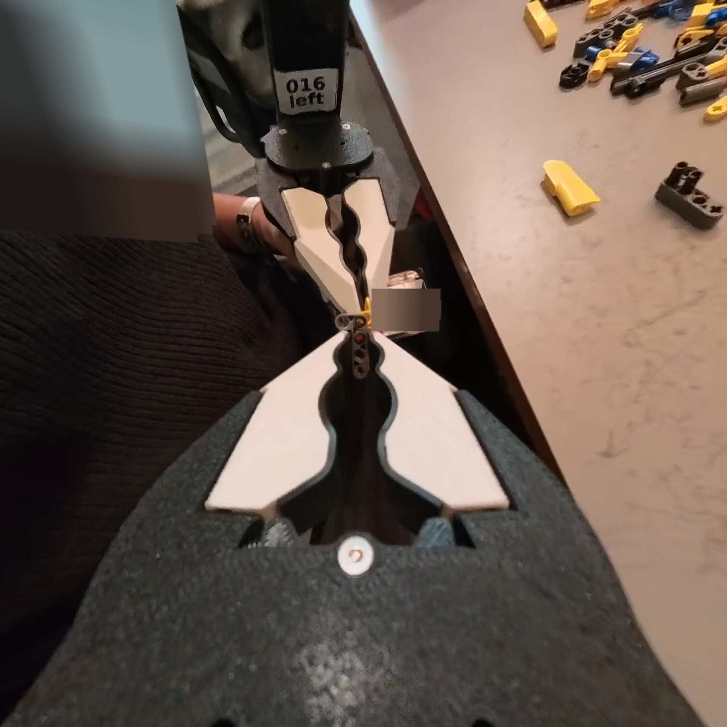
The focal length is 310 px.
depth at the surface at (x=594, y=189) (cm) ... 16.8
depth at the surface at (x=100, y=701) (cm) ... 3.8
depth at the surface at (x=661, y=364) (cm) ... 12.6
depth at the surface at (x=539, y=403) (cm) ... 13.7
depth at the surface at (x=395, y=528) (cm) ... 23.5
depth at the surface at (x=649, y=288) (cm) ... 13.9
